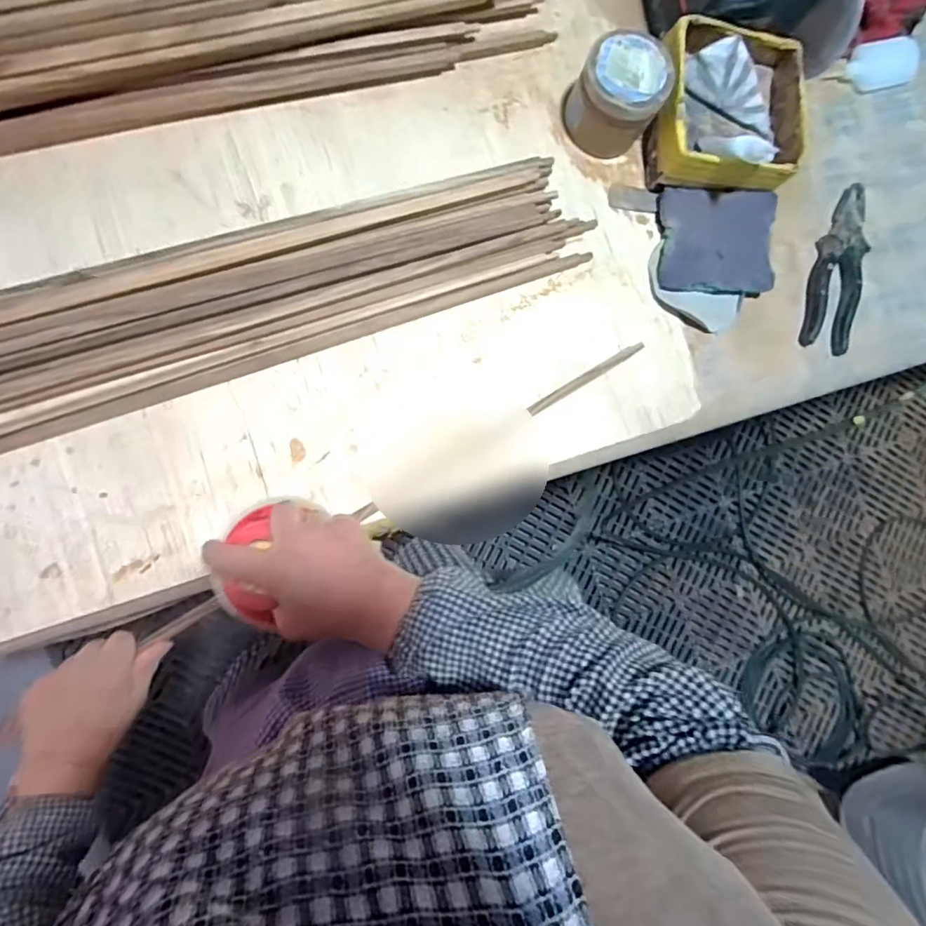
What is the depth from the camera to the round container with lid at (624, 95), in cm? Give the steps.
Edge pixels: (650, 35), (583, 152)
True size across the line of sight ≈ 13.3 cm
Size in the image = √((650 − 583)² + (152 − 35)²) = 135 px
Focal length ≈ 530 px
Distance from the camera = focal length × true size ÷ size in the image = 530 × 13.3 ÷ 135 = 52.2 cm
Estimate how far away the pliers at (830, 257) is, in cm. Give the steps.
Edge pixels: (848, 186), (812, 345)
True size across the line of sight ≈ 18.1 cm
Size in the image = √((848 − 812)² + (345 − 186)²) = 163 px
Distance from the camera = focal length × true size ÷ size in the image = 530 × 18.1 ÷ 163 = 58.9 cm
